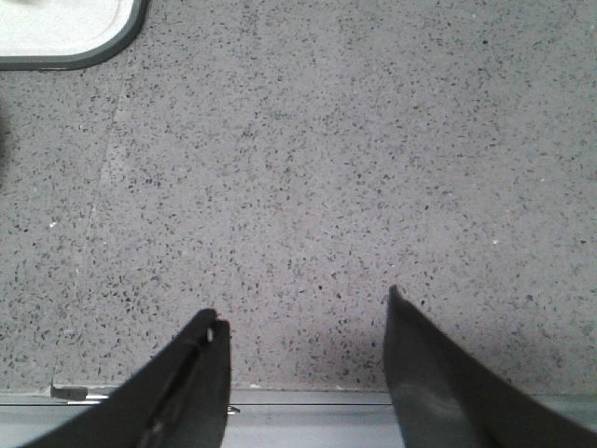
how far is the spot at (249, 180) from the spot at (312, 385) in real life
~0.115m
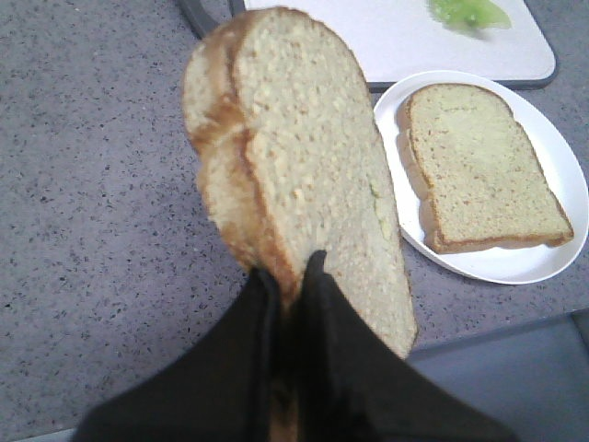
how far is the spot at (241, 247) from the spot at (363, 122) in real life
~0.076m
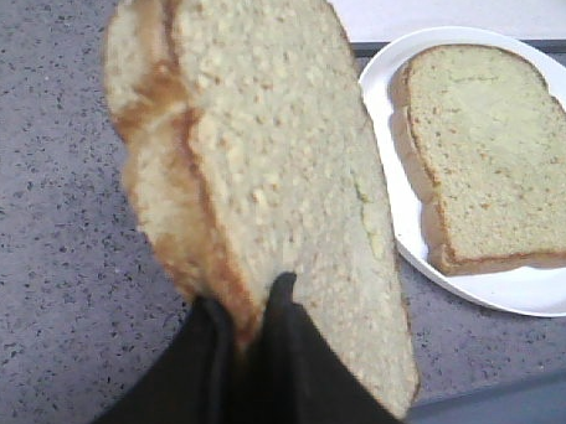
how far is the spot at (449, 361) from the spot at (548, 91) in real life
~0.181m
